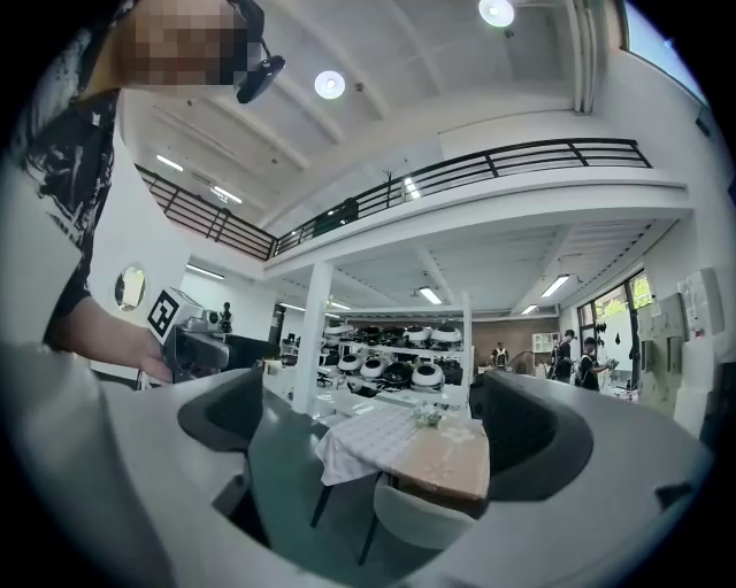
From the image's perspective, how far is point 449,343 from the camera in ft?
5.011

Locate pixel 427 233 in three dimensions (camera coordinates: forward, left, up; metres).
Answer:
(1.884, -0.697, 0.642)

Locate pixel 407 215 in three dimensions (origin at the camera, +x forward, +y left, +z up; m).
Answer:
(2.034, -0.513, 0.923)

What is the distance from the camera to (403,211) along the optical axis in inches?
80.28

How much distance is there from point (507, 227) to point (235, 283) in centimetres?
646.6

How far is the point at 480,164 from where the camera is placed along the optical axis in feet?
6.170

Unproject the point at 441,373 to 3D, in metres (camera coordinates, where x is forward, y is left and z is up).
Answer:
(1.665, -0.795, -0.899)

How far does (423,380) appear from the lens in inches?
61.46

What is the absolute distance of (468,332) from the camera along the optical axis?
143.1 cm

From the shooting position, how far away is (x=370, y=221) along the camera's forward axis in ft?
7.610

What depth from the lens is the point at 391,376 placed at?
1.740 meters

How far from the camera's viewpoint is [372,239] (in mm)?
2349

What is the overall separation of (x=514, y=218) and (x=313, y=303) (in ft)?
9.484

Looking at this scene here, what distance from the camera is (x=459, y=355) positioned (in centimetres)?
141.8

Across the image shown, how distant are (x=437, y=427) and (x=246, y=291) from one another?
607.8cm
